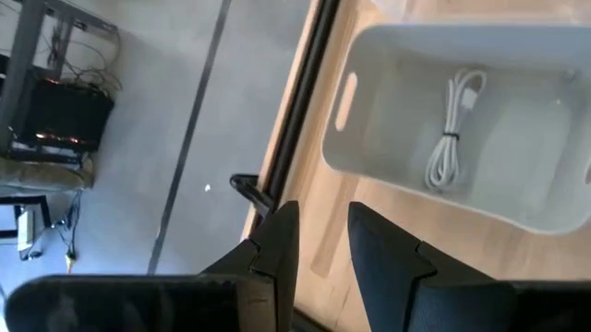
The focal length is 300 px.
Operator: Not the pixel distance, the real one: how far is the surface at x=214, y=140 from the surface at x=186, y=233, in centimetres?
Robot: 57.0 centimetres.
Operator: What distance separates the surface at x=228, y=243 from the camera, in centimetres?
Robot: 156.9 centimetres.
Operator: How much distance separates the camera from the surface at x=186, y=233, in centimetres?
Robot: 174.7 centimetres.
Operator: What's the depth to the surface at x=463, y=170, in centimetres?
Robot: 28.6 centimetres.
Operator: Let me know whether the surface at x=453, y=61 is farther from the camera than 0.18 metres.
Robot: Yes.
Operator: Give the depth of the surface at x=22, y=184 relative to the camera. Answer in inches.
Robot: 82.0 inches.
